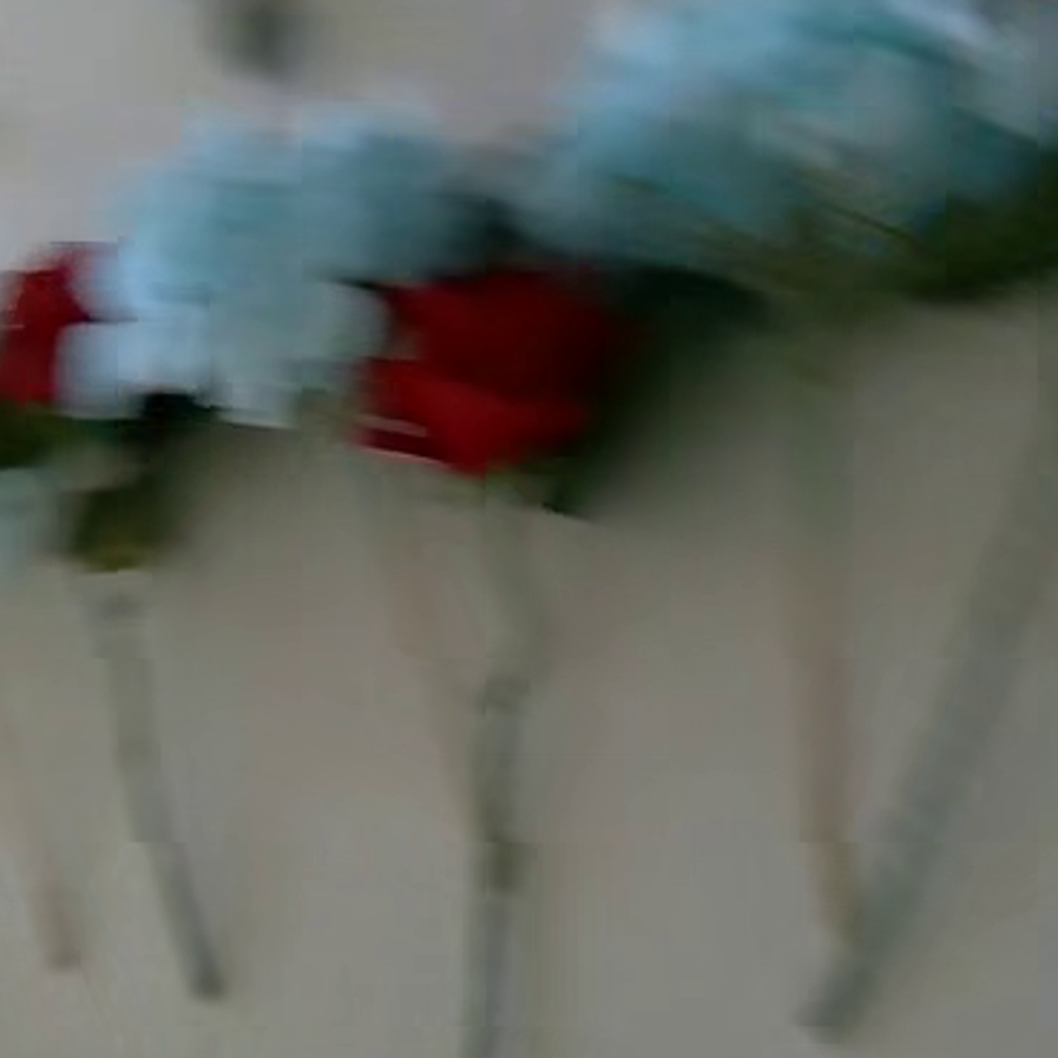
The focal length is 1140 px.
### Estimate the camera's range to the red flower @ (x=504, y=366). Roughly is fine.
13in.

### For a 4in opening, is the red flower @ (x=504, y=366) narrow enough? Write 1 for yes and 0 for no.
1

